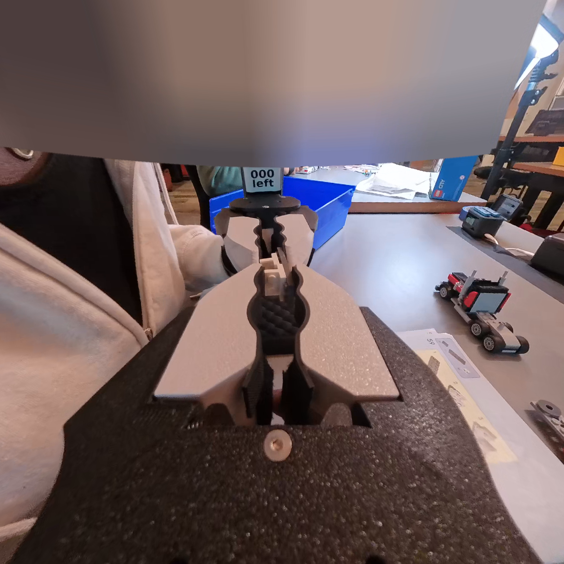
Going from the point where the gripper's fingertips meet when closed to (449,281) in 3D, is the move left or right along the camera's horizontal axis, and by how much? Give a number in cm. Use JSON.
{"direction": "right", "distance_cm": 26.4}

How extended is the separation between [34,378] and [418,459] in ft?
0.577

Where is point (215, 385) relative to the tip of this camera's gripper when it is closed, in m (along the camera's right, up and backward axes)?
(-0.017, -0.037, 0.079)

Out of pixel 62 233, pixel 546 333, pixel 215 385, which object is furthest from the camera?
pixel 546 333

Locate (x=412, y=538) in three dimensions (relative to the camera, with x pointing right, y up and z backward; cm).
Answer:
(2.2, -4.2, -3.9)

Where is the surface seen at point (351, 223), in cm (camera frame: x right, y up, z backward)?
(19.0, 15.8, -64.6)

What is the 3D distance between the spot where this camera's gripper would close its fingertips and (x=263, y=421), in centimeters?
15.5

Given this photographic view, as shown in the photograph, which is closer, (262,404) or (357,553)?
(357,553)

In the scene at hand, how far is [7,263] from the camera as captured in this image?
10.4cm

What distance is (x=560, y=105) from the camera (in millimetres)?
2591

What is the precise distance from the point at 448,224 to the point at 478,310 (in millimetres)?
427

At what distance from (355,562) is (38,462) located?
0.563ft

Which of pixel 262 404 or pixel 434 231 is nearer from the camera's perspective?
pixel 262 404

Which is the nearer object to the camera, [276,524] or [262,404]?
[276,524]

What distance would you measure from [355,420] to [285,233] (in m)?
0.138

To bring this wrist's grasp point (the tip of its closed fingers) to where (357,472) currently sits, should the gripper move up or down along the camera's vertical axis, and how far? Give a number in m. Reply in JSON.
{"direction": "down", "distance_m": 0.046}

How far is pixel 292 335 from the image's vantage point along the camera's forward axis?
28.4 cm

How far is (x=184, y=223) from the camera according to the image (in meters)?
2.649

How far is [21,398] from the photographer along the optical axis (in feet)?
0.392

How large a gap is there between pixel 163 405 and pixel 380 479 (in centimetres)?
5.2

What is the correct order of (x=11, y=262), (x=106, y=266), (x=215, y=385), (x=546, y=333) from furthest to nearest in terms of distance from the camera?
(x=546, y=333) > (x=106, y=266) > (x=11, y=262) > (x=215, y=385)

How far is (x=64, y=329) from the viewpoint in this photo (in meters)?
0.133

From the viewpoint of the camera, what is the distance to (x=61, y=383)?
5.35 inches

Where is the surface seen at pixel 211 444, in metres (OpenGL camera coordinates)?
(-0.015, -0.034, -0.050)

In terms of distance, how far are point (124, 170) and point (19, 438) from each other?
0.675ft

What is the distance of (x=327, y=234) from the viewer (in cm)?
53.2

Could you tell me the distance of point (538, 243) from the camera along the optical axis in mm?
538
